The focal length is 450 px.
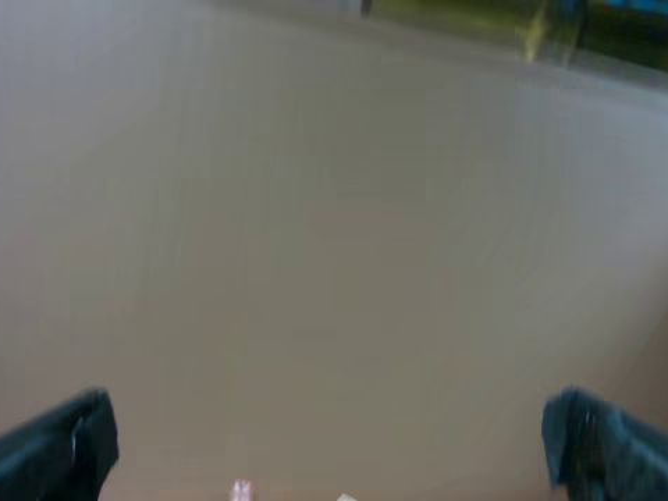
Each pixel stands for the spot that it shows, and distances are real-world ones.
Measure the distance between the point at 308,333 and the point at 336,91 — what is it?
36.5cm

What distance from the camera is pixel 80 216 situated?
610 millimetres

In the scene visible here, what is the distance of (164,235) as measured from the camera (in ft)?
2.086

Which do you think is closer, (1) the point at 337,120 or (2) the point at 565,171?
(1) the point at 337,120

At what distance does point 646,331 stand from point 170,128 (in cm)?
90.1

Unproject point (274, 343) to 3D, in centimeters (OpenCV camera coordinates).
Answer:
(-9.1, 14.3, 70.0)

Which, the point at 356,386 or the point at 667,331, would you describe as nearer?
the point at 356,386

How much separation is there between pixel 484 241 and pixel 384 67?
31.5 cm

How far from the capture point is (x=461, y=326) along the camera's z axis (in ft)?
2.488

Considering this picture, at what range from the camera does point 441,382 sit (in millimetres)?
772

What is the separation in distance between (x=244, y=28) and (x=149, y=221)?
0.292 metres

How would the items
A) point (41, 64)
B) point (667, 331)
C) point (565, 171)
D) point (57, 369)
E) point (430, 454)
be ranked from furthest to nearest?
point (667, 331) > point (430, 454) > point (565, 171) > point (57, 369) > point (41, 64)

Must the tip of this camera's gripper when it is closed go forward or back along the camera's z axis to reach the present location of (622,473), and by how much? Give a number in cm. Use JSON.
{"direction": "back", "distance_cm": 2.1}

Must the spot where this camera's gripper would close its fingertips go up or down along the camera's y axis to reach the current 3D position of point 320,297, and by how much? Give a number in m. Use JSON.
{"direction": "down", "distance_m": 0.038}

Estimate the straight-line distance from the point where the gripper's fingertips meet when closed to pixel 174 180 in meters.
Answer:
0.587

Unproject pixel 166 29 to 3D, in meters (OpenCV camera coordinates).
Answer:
(-0.218, -0.287, 0.587)

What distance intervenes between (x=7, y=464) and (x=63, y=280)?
0.645 metres

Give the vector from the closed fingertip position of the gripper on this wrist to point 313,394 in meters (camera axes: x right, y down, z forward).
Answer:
(-0.033, 0.199, 0.635)

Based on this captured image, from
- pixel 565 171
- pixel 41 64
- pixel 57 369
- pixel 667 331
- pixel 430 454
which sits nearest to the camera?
pixel 41 64

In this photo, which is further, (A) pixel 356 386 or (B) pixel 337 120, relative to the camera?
(A) pixel 356 386

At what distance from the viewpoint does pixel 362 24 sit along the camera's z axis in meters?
0.632

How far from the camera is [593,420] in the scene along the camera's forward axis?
8.0 cm

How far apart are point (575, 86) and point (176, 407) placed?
31.56 inches

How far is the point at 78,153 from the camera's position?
23.39 inches

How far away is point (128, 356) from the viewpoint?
0.662 metres

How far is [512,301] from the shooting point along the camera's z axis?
76.9 cm

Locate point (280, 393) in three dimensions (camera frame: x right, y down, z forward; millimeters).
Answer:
(-85, 227, 719)
